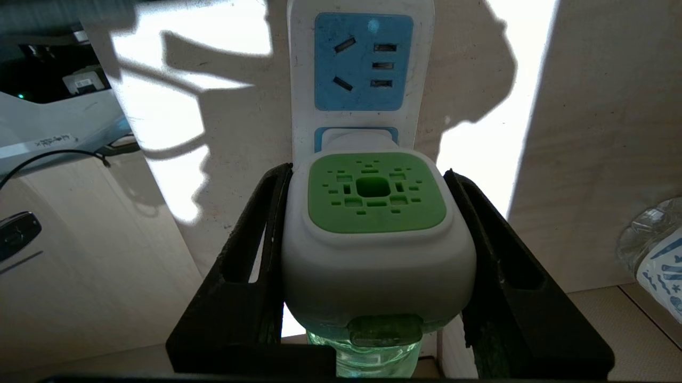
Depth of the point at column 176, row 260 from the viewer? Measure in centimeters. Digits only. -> 126.0
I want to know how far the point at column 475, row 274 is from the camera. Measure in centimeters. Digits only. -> 8.2
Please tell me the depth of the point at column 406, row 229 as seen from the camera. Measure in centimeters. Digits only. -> 7.7
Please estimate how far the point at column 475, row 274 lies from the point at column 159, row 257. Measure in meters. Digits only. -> 1.377
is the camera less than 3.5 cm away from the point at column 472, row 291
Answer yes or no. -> No.
